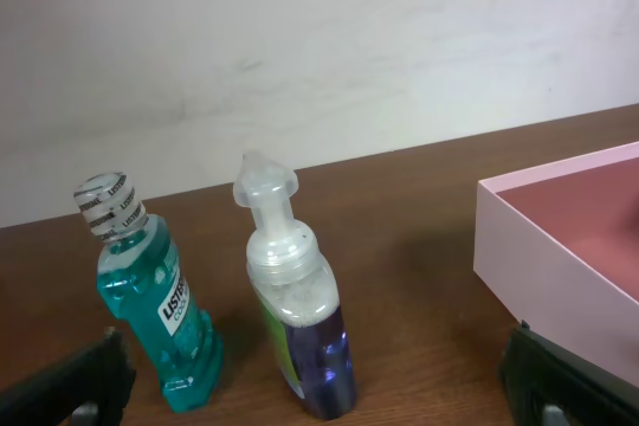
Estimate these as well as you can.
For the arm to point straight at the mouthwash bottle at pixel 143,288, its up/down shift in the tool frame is 69mm down.
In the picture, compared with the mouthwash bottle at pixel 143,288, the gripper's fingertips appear lower.
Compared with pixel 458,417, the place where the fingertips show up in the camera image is higher.
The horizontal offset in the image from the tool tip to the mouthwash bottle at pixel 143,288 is 105mm left.
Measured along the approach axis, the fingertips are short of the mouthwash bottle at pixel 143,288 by 116mm.
